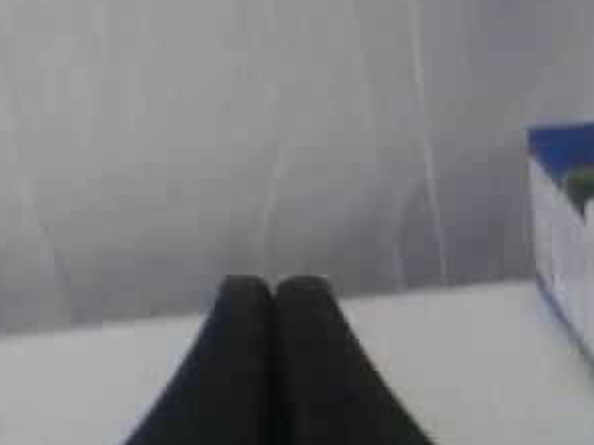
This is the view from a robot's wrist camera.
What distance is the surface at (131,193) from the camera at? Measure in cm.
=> ~77.7 cm.
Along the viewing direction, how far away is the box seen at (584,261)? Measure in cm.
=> ~59.4 cm.
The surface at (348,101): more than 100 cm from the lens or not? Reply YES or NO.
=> NO.
